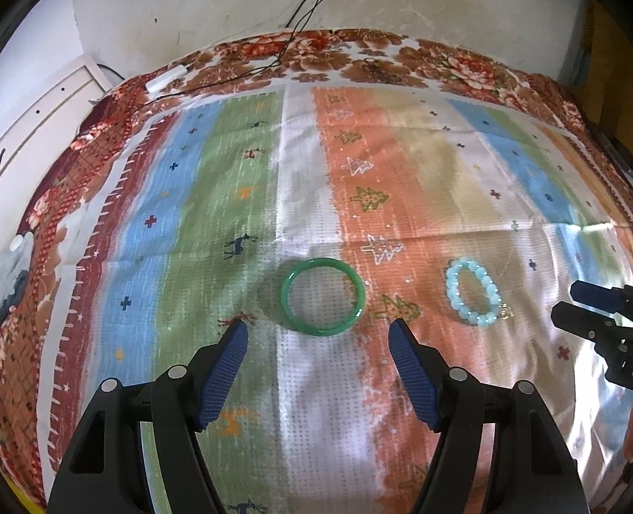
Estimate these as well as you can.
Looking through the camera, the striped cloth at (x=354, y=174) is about 30 centimetres away.
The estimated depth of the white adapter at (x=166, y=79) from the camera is 55 centimetres.
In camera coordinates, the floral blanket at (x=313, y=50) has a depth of 58 centimetres.
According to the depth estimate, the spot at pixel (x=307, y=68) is 53 centimetres from the camera.
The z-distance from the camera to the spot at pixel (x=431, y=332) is 20 centimetres.
